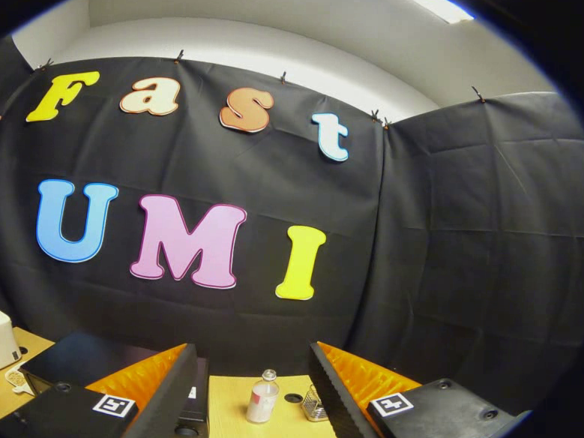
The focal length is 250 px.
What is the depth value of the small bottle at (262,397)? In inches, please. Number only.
14.9
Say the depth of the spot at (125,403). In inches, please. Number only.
1.8
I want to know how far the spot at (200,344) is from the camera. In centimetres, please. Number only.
69.5
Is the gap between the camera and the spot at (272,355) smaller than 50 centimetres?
no
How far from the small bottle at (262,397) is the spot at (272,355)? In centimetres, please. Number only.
44.1
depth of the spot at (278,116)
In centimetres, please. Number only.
91.5
